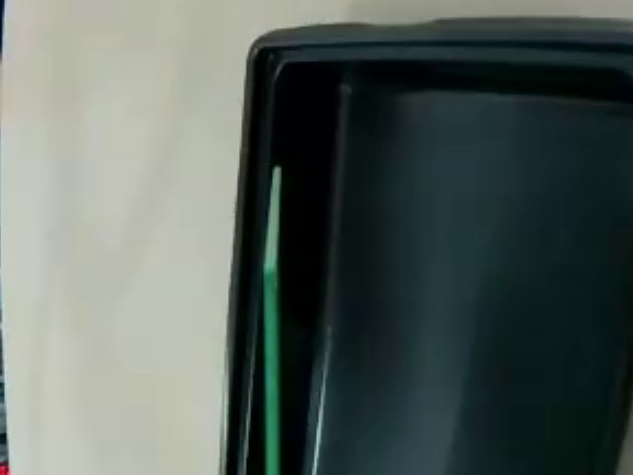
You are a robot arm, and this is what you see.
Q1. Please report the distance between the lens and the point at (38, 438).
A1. Estimated at 521mm.

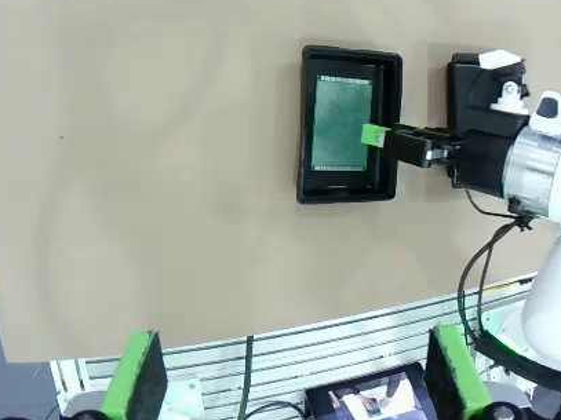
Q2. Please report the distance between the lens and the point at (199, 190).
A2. Estimated at 582mm.

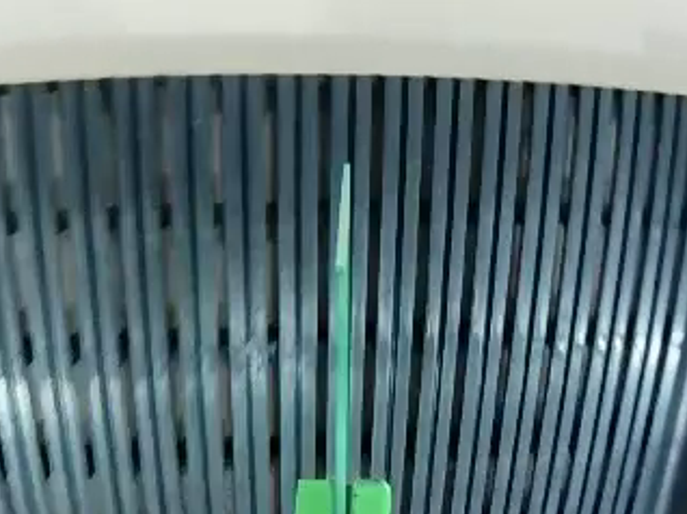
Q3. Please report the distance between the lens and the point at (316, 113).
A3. Estimated at 225mm.

